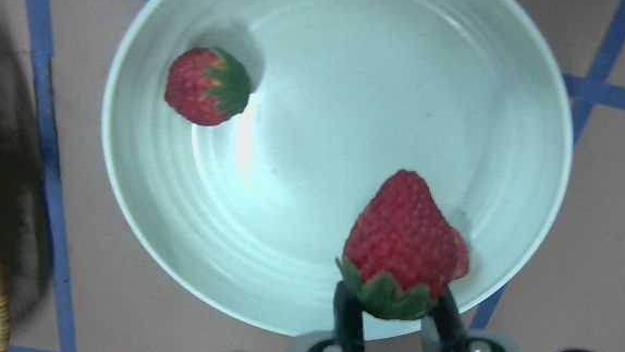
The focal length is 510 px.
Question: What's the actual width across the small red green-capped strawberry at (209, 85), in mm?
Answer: About 32 mm, judging by the image.

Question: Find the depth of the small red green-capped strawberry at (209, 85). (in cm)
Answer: The depth is 19.6 cm.

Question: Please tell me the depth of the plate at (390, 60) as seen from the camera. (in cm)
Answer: Around 21.5 cm.

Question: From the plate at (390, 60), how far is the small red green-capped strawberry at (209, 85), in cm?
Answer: Just about 7.5 cm.

